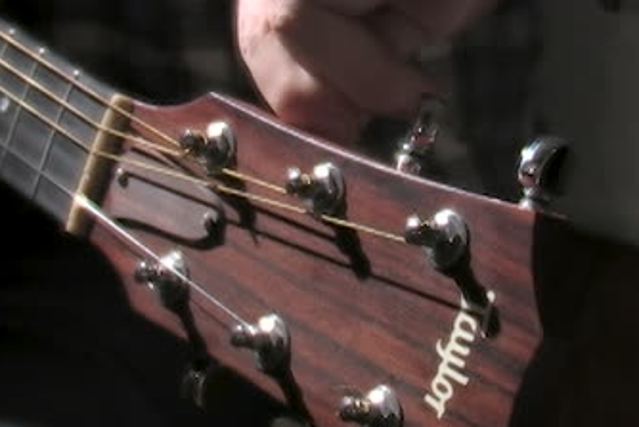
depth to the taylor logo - 582 mm
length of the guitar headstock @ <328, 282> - 174 mm
